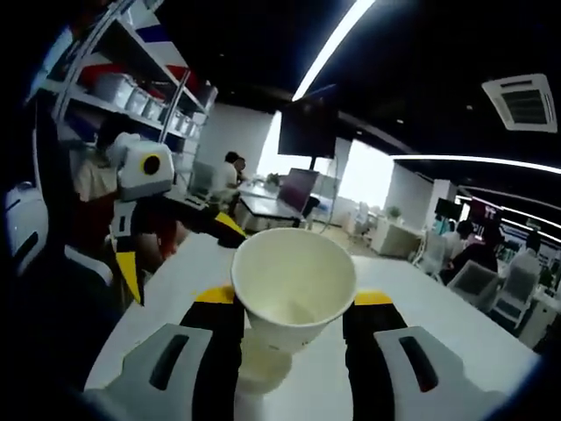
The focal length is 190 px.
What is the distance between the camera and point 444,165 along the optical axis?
4383 millimetres

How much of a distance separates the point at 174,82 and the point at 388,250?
4.738m

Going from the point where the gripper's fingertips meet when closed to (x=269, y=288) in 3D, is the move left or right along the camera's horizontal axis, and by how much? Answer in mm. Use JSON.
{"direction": "left", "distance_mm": 28}

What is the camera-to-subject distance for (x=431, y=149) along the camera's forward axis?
384.5 cm

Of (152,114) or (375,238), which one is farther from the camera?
(375,238)

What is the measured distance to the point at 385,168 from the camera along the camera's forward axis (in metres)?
5.494

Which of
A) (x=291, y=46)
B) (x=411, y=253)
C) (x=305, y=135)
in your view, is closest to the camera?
(x=305, y=135)

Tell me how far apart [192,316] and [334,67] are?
3.270 metres

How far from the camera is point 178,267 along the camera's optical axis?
39.4 centimetres

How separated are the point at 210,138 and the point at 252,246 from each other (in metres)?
5.167

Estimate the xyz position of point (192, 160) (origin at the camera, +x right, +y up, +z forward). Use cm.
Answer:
(-198.9, 88.7, 327.9)

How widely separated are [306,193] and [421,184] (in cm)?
676.7

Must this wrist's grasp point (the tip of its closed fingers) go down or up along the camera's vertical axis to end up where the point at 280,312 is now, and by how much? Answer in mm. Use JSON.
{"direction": "down", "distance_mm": 30}

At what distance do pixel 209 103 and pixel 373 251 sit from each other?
4.602 meters

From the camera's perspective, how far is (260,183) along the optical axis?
11.031 ft

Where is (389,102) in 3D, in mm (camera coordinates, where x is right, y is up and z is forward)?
(1840, 1915, 2747)

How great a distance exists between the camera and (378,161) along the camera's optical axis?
5.437 m

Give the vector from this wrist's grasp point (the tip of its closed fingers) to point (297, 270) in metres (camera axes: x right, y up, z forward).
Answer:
(-0.007, 0.005, 0.007)

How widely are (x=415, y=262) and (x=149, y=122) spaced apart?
365.2 centimetres

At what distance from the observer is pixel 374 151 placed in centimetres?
537.9

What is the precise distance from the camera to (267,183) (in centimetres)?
314.5

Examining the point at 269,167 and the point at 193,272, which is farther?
the point at 269,167

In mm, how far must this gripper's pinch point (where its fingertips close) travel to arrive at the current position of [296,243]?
28

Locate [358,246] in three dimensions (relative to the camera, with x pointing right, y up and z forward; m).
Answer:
(1.528, -0.967, 3.940)

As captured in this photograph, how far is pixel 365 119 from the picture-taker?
393.7 cm

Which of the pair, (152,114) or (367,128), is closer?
(152,114)

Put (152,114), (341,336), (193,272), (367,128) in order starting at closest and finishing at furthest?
(341,336) < (193,272) < (152,114) < (367,128)
